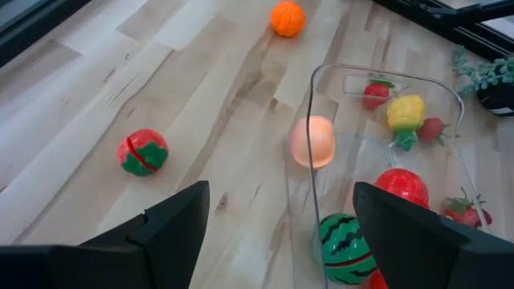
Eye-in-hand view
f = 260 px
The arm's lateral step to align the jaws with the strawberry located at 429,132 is 23 centimetres to the right.
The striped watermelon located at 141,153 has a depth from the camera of 23 centimetres.
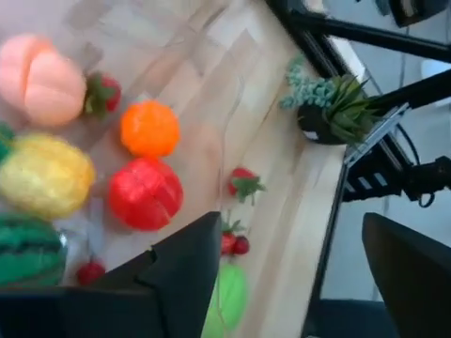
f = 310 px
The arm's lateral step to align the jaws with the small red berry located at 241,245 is 4 centimetres to the left.
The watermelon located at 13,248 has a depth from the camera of 16 centimetres.
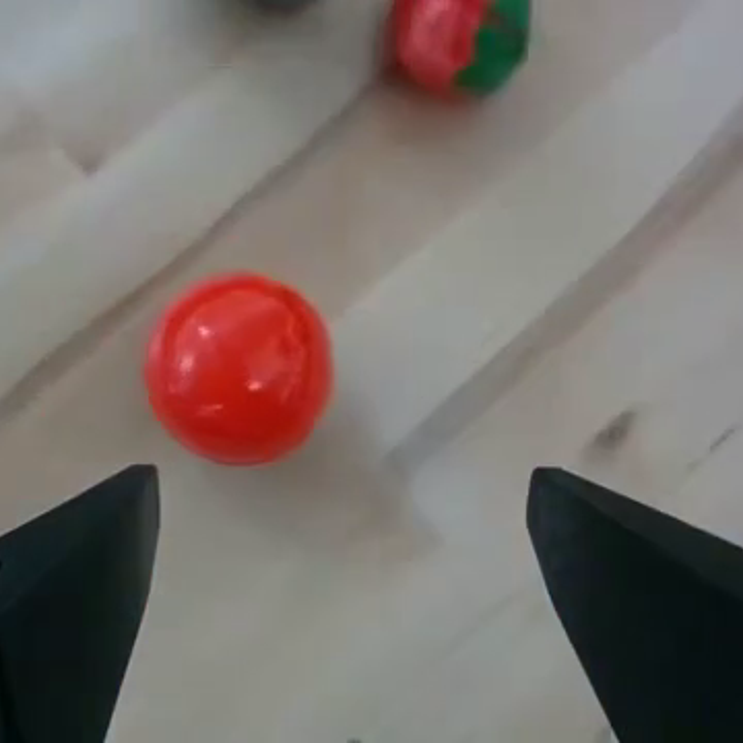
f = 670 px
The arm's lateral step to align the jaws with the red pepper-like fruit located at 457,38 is 4 centimetres to the right.
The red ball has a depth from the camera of 17 centimetres.
